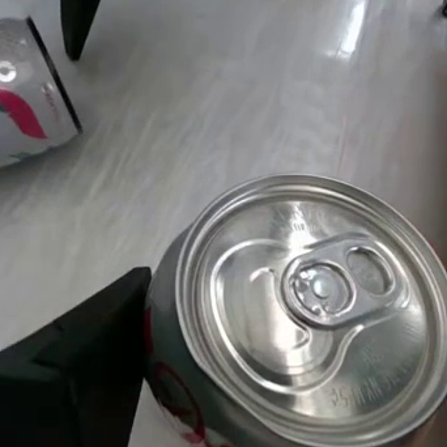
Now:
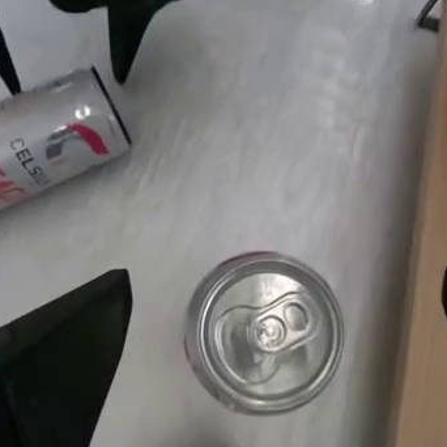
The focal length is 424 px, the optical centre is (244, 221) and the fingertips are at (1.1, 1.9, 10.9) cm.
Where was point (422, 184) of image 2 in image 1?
out of view
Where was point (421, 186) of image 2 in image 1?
out of view
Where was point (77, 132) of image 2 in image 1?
out of view
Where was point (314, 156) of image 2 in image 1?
[324, 159]
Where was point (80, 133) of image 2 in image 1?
out of view
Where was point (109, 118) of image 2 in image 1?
[47, 87]
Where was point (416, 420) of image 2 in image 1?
out of view
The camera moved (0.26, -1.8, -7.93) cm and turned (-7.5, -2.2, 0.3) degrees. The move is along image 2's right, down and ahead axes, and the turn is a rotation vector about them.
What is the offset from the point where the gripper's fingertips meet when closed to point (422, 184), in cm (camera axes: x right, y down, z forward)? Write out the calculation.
Match in image 1: out of view, so can't triangulate
Depth ≈ 26.6 cm
Right of the camera = (x - centre x) × depth / focal length = (422 - 244) × 26.6 / 424 = 11.2 cm
Down from the camera = (y - centre y) × depth / focal length = (184 - 221) × 26.6 / 424 = -2.3 cm
Offset = (right, down, depth) - fingertips = (11.2, -2.3, 26.6) - (1.1, 1.9, 10.9) = (10.1, -4.2, 15.7) cm
Between the fingers? no
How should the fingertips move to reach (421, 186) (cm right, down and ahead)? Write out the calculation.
Match in image 1: out of view, so can't triangulate
Depth ≈ 26.5 cm
Right of the camera = (x - centre x) × depth / focal length = (421 - 244) × 26.5 / 424 = 11.1 cm
Down from the camera = (y - centre y) × depth / focal length = (186 - 221) × 26.5 / 424 = -2.2 cm
Offset = (right, down, depth) - fingertips = (11.1, -2.2, 26.5) - (1.1, 1.9, 10.9) = (10.0, -4.1, 15.6) cm
Between the fingers? no
